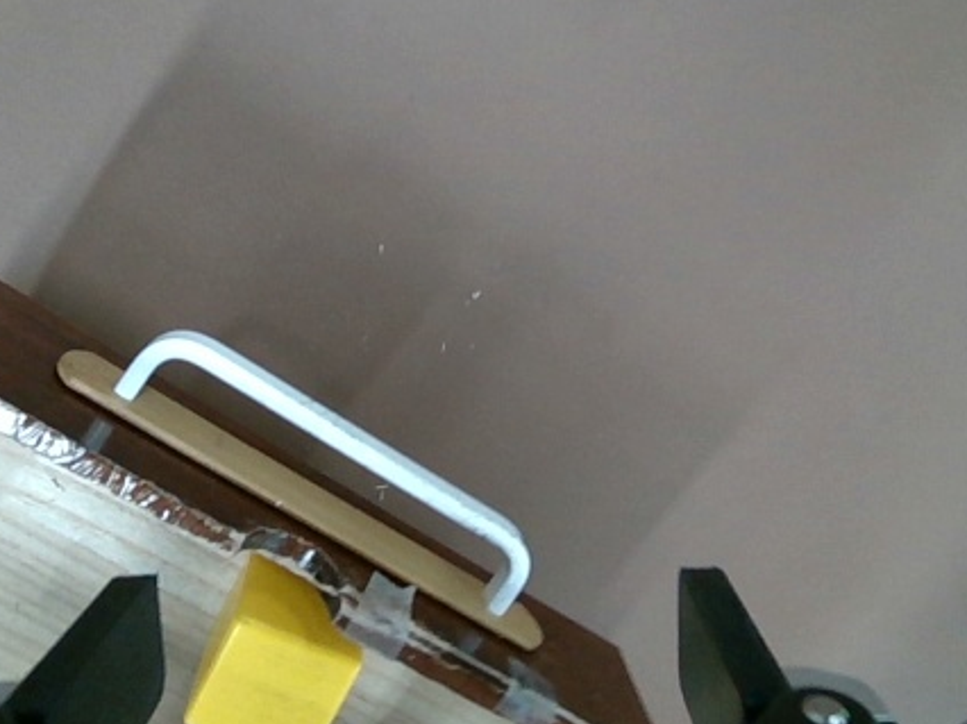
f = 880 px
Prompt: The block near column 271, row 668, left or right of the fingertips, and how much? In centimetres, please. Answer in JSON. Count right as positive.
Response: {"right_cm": -6.1}

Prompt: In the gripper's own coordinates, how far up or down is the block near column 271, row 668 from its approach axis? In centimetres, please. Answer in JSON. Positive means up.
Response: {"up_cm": -9.6}

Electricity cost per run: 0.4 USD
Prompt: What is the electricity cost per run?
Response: 0.4 USD

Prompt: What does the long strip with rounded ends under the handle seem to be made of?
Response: Wood

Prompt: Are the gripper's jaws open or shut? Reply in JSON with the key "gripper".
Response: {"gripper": "open"}

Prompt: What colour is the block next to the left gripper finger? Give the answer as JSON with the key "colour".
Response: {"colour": "yellow"}

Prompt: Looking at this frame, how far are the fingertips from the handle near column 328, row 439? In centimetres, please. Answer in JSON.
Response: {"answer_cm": 15.4}

